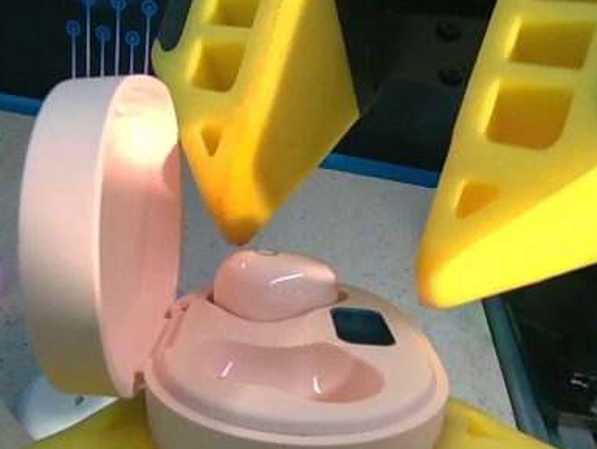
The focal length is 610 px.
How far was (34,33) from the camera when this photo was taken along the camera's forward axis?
72.4cm

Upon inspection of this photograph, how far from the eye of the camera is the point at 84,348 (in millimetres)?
62

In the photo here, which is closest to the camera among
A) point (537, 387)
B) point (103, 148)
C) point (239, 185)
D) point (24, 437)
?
point (103, 148)

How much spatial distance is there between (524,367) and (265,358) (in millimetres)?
394

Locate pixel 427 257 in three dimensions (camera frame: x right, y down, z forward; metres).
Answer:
(0.019, 0.005, 0.088)

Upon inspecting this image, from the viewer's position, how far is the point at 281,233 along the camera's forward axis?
0.54 meters

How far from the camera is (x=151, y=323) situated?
0.281 ft

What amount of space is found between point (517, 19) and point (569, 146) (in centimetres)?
2.2

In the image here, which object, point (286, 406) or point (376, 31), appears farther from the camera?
point (376, 31)

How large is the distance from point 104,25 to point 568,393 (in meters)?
0.62

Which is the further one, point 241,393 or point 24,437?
point 24,437

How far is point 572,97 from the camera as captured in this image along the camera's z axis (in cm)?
8.6

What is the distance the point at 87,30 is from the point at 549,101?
724 mm

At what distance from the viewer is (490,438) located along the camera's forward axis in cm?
7.5

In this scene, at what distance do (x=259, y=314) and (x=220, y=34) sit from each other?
0.06 meters

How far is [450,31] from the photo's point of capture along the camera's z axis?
0.15 metres

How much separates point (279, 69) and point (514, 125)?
4.4 centimetres

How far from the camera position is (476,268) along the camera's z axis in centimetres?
9.0

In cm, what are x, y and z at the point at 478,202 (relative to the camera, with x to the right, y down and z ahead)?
(2.7, -0.3, 9.0)

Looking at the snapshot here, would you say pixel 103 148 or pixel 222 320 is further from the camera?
pixel 222 320

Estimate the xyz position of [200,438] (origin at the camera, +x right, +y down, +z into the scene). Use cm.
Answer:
(-1.0, 2.3, 6.4)

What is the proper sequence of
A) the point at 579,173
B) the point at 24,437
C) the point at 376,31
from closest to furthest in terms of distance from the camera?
1. the point at 579,173
2. the point at 376,31
3. the point at 24,437

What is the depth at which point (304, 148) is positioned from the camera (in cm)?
13.0
